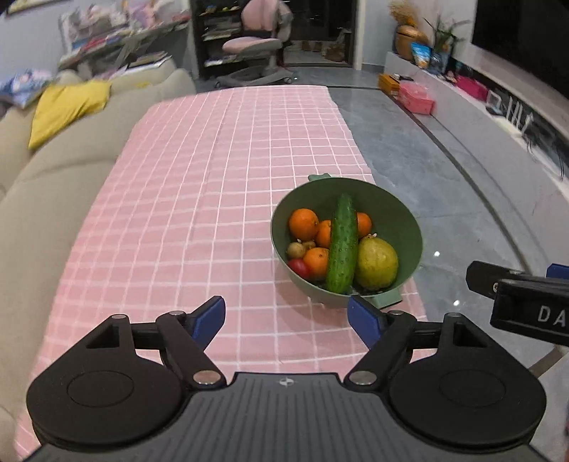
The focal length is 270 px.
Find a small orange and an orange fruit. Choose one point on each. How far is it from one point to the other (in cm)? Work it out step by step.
Small orange: pixel (324, 228), depth ~ 37.6 cm
Orange fruit: pixel (303, 222), depth ~ 36.2 cm
Gap in the image plane ~ 3.3 cm
Depth gap = 37.6 - 36.2 = 1.4 cm
Distance = sqrt(gap in the image plane**2 + depth gap**2) = sqrt(3.3**2 + 1.4**2) = 3.6 cm
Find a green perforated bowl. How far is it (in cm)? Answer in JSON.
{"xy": [395, 225], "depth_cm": 35.8}
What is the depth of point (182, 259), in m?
0.392
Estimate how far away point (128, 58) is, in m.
1.276
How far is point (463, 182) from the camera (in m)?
1.149
